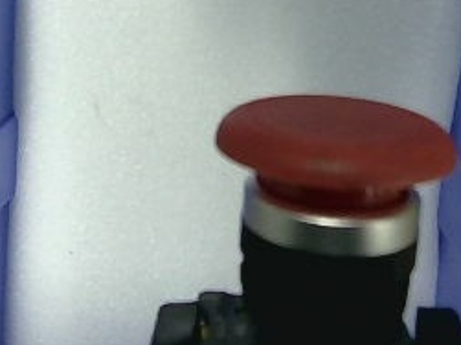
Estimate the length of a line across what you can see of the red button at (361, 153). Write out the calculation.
Actual size ≈ 3.9 cm
Opposite edges: (216, 145), (456, 159)
Size in pixels = sqrt((456 - 216)^2 + (159 - 145)^2) = 240 px
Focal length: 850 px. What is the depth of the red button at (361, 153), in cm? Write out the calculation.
Depth = focal length * actual size / size in pixels = 850 * 3.9 / 240 = 13.8 cm
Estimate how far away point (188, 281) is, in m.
0.342
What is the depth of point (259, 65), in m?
0.328
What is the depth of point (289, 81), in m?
0.329
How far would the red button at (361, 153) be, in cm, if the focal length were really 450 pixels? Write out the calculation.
Depth = focal length * actual size / size in pixels = 450 * 3.9 / 240 = 7.3 cm
